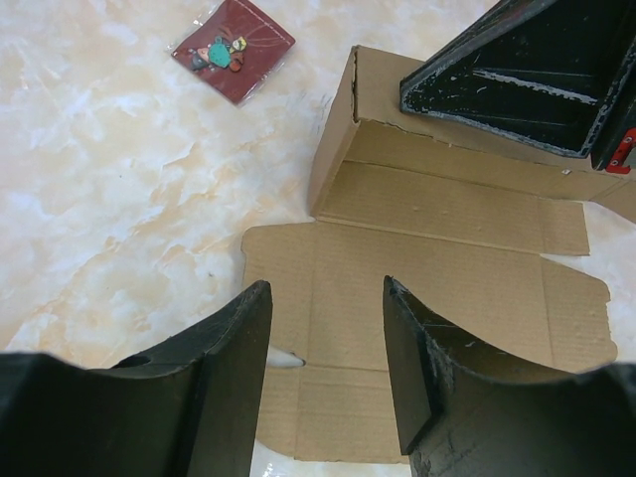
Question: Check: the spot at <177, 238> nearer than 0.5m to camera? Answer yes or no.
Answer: Yes

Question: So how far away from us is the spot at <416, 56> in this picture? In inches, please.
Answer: 12.8

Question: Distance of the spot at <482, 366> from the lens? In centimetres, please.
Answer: 6.9

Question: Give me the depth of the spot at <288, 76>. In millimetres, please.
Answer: 288

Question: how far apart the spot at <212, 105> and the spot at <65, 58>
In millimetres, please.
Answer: 99

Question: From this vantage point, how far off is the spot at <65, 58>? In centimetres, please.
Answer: 25.3

